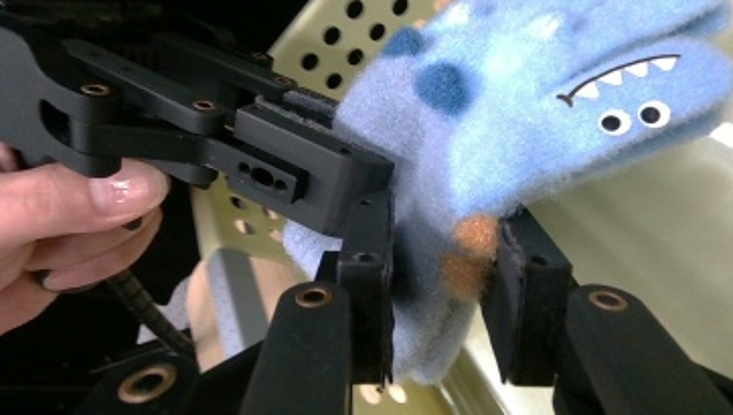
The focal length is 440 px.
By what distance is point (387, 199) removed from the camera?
106 mm

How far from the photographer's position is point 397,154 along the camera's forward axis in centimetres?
11.2

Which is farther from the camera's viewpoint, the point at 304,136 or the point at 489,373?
the point at 489,373

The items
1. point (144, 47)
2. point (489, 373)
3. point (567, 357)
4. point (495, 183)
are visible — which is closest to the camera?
point (567, 357)

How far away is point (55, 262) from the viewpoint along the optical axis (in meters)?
0.150

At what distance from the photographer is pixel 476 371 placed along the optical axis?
0.562 ft

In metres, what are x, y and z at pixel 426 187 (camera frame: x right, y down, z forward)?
(0.015, -0.005, 0.107)

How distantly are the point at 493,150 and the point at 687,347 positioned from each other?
97 millimetres

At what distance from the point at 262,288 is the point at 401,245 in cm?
8.6

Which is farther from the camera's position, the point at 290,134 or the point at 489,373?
the point at 489,373

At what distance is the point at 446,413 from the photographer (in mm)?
171

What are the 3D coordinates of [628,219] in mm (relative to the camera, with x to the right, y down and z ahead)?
(95, 4, 154)

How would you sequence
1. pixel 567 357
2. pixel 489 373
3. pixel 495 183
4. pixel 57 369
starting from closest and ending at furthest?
pixel 567 357, pixel 495 183, pixel 489 373, pixel 57 369

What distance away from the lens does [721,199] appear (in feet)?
0.448

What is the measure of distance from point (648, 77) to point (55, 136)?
130 mm

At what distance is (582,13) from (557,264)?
0.064 meters

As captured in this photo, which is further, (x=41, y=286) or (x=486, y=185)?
(x=41, y=286)

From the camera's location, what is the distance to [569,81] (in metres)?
0.092

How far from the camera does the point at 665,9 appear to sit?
3.15 inches

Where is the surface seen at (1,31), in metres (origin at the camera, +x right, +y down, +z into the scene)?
(-0.083, -0.040, 0.103)

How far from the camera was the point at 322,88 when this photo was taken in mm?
207

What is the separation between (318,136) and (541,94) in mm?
52

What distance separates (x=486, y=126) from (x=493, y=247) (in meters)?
0.029
